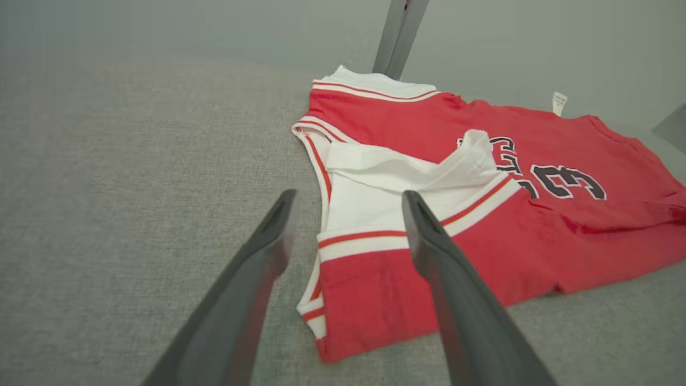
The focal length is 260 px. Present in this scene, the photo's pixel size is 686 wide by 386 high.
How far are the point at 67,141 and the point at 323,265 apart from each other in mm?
198

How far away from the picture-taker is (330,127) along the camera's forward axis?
218mm

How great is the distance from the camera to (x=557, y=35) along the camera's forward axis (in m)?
0.59

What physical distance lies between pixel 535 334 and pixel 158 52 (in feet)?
1.34

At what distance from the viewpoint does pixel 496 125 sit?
28.4 cm

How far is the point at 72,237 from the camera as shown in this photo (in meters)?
0.13

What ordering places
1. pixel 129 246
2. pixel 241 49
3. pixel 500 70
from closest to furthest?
pixel 129 246
pixel 241 49
pixel 500 70

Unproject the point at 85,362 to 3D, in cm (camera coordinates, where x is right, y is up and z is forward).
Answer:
(-10.7, -7.4, 9.9)

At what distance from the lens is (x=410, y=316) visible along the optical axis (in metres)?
0.13

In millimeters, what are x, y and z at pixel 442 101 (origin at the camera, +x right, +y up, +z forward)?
(112, 93, 293)

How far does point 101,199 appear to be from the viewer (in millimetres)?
147

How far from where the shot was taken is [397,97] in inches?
11.44

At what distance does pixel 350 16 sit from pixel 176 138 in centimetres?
48.3

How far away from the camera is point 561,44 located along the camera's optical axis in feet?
1.98

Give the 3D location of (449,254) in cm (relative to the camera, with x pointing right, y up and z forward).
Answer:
(3.1, -2.0, 7.5)

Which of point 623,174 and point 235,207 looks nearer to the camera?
point 235,207

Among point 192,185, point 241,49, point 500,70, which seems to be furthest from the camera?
point 500,70

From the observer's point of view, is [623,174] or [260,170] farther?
[623,174]

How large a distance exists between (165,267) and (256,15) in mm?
547

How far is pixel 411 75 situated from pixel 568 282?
0.58 metres

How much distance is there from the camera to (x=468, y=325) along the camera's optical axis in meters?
0.06

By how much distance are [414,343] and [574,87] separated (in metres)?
0.89

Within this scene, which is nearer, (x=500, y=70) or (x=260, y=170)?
(x=260, y=170)
